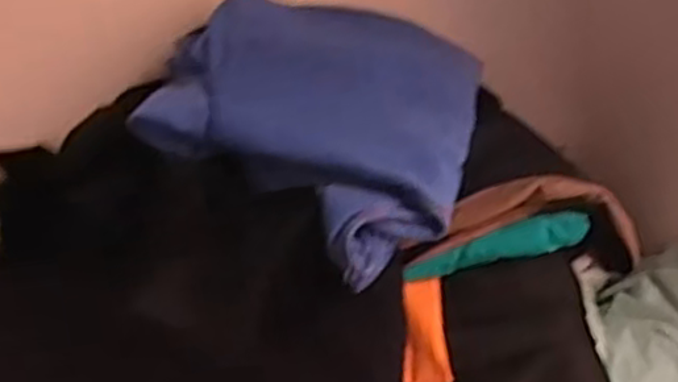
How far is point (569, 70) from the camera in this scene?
907 millimetres

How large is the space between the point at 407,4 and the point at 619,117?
254mm

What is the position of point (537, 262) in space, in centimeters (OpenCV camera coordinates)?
(14.8, 5.4, 64.8)

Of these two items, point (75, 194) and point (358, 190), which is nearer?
point (358, 190)

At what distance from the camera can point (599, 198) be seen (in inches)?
25.28

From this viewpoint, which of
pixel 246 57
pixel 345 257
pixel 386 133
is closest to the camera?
pixel 345 257

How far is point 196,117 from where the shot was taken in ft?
2.130

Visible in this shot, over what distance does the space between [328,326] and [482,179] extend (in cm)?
33.1

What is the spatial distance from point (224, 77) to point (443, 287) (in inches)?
9.33

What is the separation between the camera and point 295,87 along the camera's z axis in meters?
0.668

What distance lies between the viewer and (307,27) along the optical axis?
0.722 metres

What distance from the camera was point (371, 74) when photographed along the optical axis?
0.674m

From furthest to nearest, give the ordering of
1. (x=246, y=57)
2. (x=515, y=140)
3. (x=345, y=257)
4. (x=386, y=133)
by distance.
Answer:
1. (x=515, y=140)
2. (x=246, y=57)
3. (x=386, y=133)
4. (x=345, y=257)

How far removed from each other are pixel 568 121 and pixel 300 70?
14.40 inches

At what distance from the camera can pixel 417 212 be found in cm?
57.6

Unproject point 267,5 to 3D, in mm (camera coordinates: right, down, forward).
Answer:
(-61, -158, 741)

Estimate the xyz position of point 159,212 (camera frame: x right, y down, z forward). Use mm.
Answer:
(-131, 16, 628)

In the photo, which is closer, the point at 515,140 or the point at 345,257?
the point at 345,257

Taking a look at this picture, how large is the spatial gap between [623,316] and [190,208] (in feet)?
1.236

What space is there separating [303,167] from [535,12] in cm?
40.2

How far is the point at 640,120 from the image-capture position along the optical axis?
2.885ft

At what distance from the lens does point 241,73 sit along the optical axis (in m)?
0.686

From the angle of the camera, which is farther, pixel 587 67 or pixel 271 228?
pixel 587 67
